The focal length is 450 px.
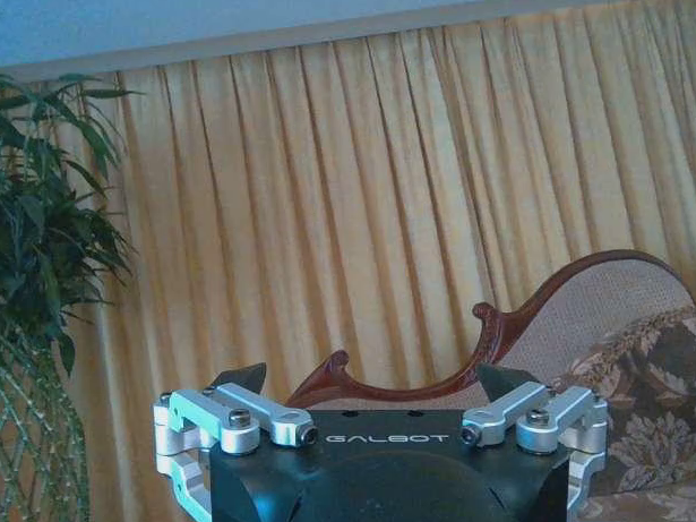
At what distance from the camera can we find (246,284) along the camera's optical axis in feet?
6.93

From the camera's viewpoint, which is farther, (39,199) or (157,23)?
(157,23)

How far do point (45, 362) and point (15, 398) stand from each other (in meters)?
0.13

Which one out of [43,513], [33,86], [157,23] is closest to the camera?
[43,513]

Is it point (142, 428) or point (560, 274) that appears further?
point (142, 428)

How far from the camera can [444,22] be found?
2.23 m

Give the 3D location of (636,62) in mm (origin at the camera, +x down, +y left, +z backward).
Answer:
(-1037, -1510, -2323)

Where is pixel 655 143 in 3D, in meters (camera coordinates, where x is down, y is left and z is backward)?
(-0.609, -1.593, -2.290)

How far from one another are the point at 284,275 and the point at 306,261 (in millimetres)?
123

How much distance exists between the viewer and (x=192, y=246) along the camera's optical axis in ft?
6.93

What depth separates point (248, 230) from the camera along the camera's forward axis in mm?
2134

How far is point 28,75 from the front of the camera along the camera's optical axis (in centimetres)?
203.1

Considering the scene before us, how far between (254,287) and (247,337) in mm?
242

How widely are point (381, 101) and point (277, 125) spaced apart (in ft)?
1.72

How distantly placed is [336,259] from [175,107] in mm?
1074

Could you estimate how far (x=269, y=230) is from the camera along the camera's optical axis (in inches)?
84.16

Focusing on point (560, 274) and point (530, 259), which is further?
point (530, 259)

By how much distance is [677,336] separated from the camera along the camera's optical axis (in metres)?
1.35

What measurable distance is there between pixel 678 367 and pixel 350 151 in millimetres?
1565

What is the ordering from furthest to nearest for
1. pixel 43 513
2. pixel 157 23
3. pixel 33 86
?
pixel 33 86 → pixel 157 23 → pixel 43 513

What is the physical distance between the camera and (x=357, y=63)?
87.65 inches

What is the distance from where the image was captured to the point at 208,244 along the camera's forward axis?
2.12 meters

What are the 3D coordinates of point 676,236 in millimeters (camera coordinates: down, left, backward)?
(-127, -1680, -2256)
